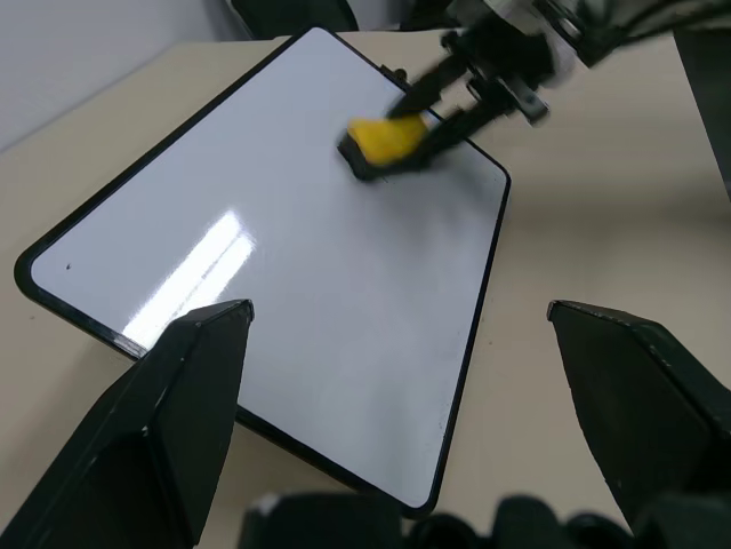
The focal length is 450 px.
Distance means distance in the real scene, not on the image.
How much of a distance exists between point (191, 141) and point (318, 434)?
0.524 feet

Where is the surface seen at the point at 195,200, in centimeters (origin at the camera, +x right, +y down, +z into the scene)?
(-8.2, -3.8, 21.8)

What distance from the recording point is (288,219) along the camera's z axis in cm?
24.0

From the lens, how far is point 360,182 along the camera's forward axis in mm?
282

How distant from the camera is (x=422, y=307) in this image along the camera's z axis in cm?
25.9

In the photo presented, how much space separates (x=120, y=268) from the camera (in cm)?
18.7

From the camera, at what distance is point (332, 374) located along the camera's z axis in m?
0.212

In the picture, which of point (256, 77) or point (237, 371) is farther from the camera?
point (256, 77)

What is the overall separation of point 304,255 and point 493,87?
5.69 inches

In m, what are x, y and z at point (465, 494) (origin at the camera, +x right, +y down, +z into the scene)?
(0.048, 0.102, 0.212)

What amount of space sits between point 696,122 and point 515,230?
0.228 meters

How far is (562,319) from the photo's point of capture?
100mm

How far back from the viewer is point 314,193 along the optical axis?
25.8 centimetres

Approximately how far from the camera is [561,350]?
0.100 meters

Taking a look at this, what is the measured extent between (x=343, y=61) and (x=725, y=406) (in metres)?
0.333

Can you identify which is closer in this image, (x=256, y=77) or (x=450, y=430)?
(x=450, y=430)

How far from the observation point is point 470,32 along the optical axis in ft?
0.840

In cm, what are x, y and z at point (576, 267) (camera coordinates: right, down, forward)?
(14.3, -0.8, 30.1)

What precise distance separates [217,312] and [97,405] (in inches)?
1.11

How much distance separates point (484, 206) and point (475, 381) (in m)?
0.141

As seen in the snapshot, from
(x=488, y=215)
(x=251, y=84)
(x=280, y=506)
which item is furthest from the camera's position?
(x=488, y=215)

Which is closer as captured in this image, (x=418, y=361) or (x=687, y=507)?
(x=687, y=507)

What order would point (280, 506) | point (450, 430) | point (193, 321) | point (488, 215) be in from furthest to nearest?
1. point (488, 215)
2. point (450, 430)
3. point (193, 321)
4. point (280, 506)
